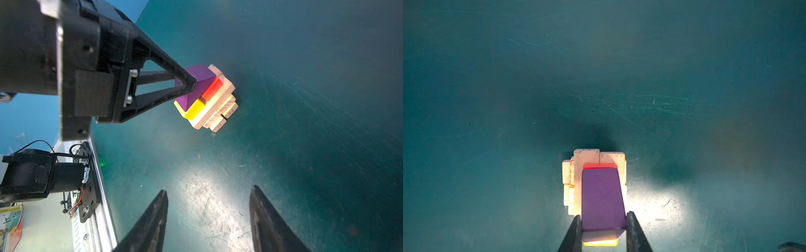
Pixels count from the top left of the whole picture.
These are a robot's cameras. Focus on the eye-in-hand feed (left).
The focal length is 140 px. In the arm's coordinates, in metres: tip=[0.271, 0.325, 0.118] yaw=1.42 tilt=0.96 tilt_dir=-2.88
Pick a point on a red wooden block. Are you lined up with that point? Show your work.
Red wooden block: at (212, 89)
Going straight down, the gripper lands at: (242, 186)
Offset right in the image ≈ -0.010 m
Offset up in the image ≈ 0.107 m
Image right, in the arm's axes = (cos(yaw), sin(yaw)) = (cos(1.42), sin(1.42)) = (0.150, 0.989)
Image up, in the arm's axes = (-sin(yaw), cos(yaw)) = (-0.989, 0.150)
Move = offset right * image right + offset up * image up = -0.010 * (0.150, 0.989) + 0.107 * (-0.989, 0.150) = (-0.107, 0.006) m
Target = tip + move = (0.271, 0.325) + (-0.107, 0.006) = (0.164, 0.331) m
Distance to move = sqrt((-0.107)^2 + 0.006^2) = 0.107 m
Lined up (within 0.02 m)? 0.107 >= 0.02, so no
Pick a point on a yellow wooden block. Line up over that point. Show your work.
Yellow wooden block: at (193, 109)
Going straight down, the gripper lands at: (242, 186)
Offset right in the image ≈ -0.038 m
Offset up in the image ≈ 0.086 m
Image right, in the arm's axes = (cos(yaw), sin(yaw)) = (cos(1.42), sin(1.42)) = (0.150, 0.989)
Image up, in the arm's axes = (-sin(yaw), cos(yaw)) = (-0.989, 0.150)
Move = offset right * image right + offset up * image up = -0.038 * (0.150, 0.989) + 0.086 * (-0.989, 0.150) = (-0.091, -0.025) m
Target = tip + move = (0.271, 0.325) + (-0.091, -0.025) = (0.180, 0.300) m
Distance to move = sqrt((-0.091)^2 + (-0.025)^2) = 0.094 m
Lined up before the move (within 0.02 m)? 0.094 >= 0.02, so no
